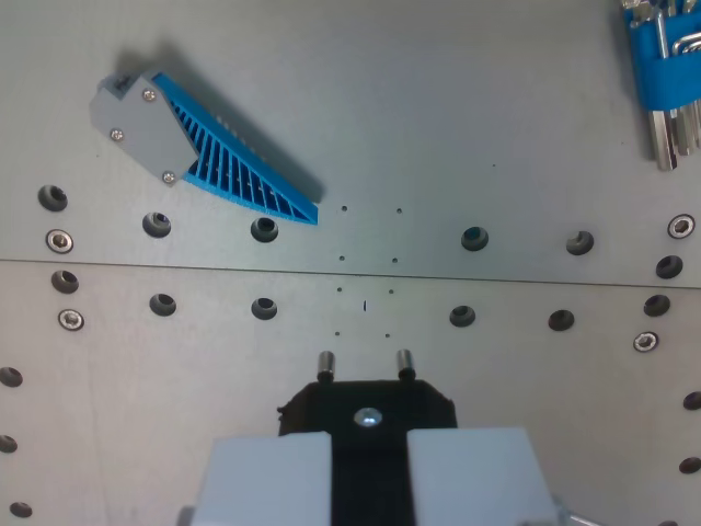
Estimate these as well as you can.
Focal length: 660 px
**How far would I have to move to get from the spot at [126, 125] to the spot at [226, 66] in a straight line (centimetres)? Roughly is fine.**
The distance is about 7 cm.

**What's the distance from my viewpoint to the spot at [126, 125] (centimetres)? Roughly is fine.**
Looks like 36 cm.

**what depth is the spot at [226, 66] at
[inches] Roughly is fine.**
Around 15 in.

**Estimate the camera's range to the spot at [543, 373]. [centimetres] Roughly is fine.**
50 cm from the camera.

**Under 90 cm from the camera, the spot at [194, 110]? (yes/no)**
Yes

